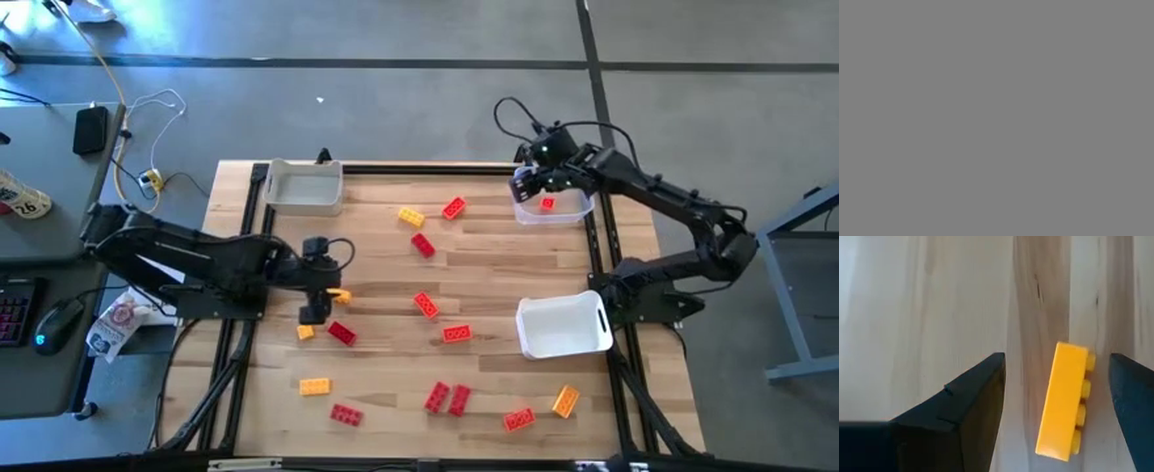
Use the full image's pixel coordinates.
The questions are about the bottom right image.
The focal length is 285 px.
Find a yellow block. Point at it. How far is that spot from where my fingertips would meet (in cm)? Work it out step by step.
Where the fingertips would meet: pixel (1062, 368), depth ≈ 11.0 cm
Yellow block: pixel (1064, 401), depth ≈ 16.7 cm
Forward = object depth - fingertip depth = 16.7 - 11.0 = 5.7 cm
Right of the fingertips ≈ 0.7 cm
Down from the fingertips ≈ 3.0 cm
Straight-line distance = √(forward² + right² + down²) = √(5.7² + 0.7² + 3.0²) = 6.5 cm
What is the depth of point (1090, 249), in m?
0.210
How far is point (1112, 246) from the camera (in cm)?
20.9
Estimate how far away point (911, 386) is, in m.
0.214
